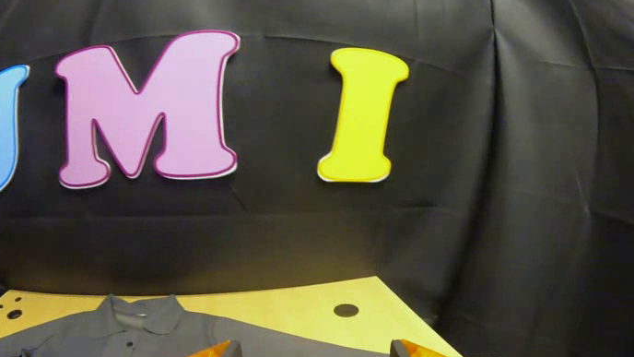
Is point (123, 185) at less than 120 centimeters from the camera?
Yes
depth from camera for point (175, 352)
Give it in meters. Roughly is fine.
0.39 meters
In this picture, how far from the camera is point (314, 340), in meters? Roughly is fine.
0.45 meters
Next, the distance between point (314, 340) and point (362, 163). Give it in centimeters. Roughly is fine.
42 centimeters
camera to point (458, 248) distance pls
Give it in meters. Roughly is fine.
0.78 meters
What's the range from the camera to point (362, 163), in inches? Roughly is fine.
25 inches
